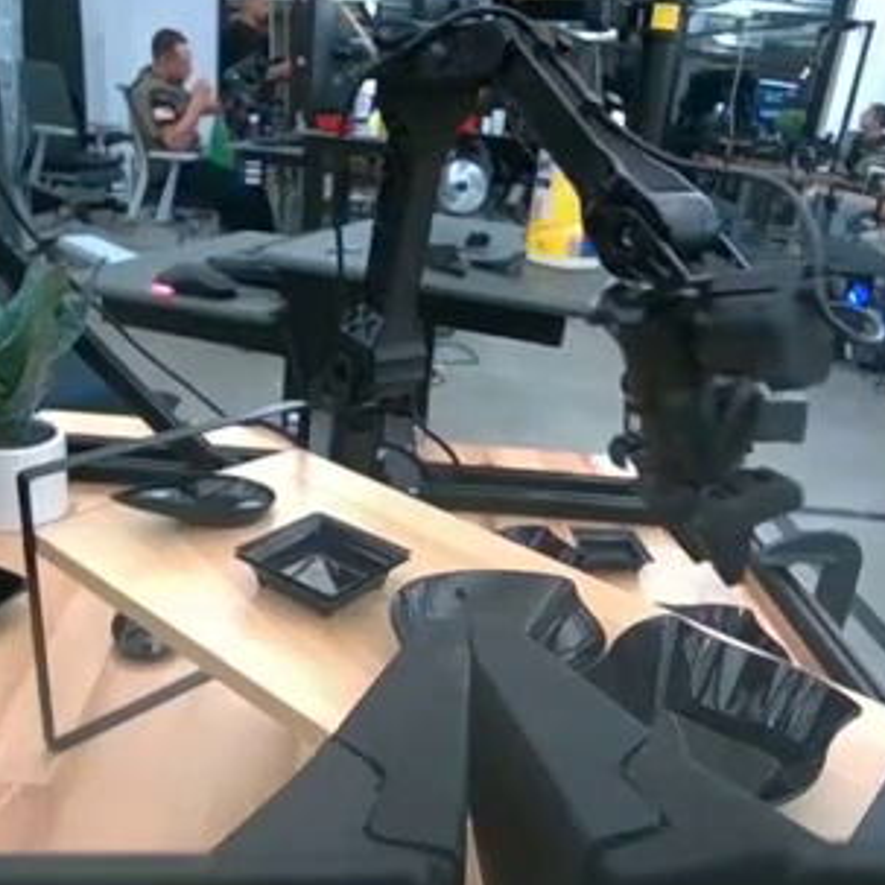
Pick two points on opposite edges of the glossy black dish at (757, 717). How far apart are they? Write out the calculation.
Actual span ≈ 8.7 cm
Edges: (639, 625), (822, 761)
Apparent span = √((822 - 639)² + (761 - 625)²) = 228 px
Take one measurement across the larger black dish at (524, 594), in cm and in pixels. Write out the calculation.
Actual span ≈ 8.8 cm
Edges: (394, 598), (600, 626)
Apparent span = √((600 - 394)² + (626 - 598)²) = 208 px
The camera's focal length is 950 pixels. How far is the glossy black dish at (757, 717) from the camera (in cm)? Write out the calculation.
Depth = focal length · actual span / apparent span = 950 · 8.7 / 228 = 36.2 cm
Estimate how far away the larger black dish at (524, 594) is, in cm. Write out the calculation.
Depth = focal length · actual span / apparent span = 950 · 8.8 / 208 = 40.2 cm
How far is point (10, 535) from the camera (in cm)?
79.1
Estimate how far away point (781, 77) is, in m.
4.889
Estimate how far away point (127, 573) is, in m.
0.460
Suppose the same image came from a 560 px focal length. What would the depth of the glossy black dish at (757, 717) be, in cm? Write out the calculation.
Depth = focal length · actual span / apparent span = 560 · 8.7 / 228 = 21.4 cm
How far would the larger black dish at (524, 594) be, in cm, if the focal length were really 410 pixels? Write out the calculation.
Depth = focal length · actual span / apparent span = 410 · 8.8 / 208 = 17.3 cm
